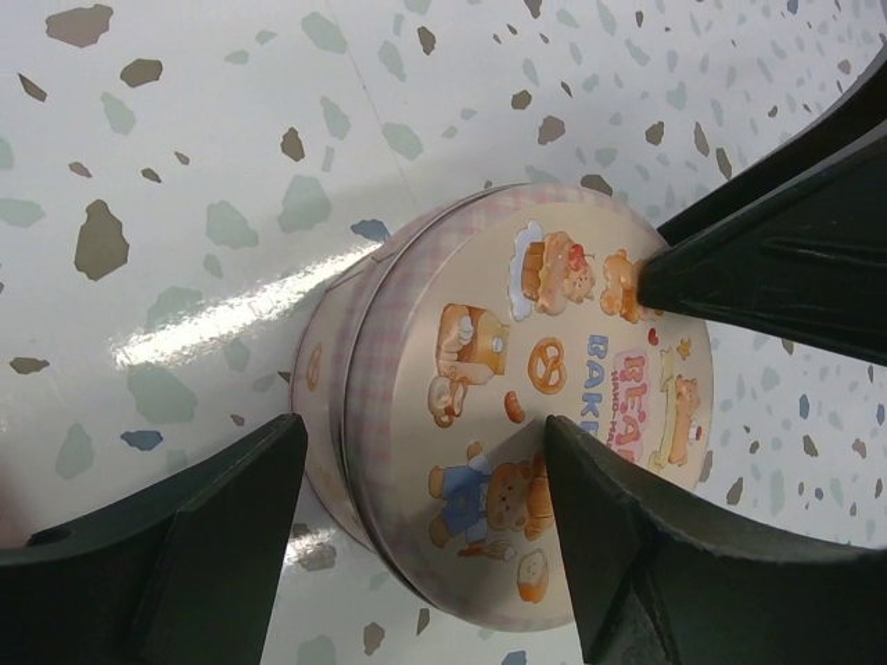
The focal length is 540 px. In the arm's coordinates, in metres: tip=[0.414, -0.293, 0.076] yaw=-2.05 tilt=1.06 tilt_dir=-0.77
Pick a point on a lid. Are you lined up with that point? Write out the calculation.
Lid: pixel (506, 322)
Spot straight below the gripper: (422, 426)
Offset right in the image ≈ 0.015 m
Offset up in the image ≈ 0.027 m
Image right, in the arm's axes = (cos(yaw), sin(yaw)) = (cos(-2.05), sin(-2.05)) = (-0.461, -0.887)
Image up, in the arm's axes = (-sin(yaw), cos(yaw)) = (0.887, -0.461)
Move = offset right × image right + offset up × image up = 0.015 × (-0.461, -0.887) + 0.027 × (0.887, -0.461) = (0.017, -0.026) m
New position = tip + move = (0.414, -0.293) + (0.017, -0.026) = (0.431, -0.319) m
Distance to move = √(0.017² + (-0.026)²) = 0.031 m
Lined up (within 0.02 m)? 0.031 ≥ 0.02, so no
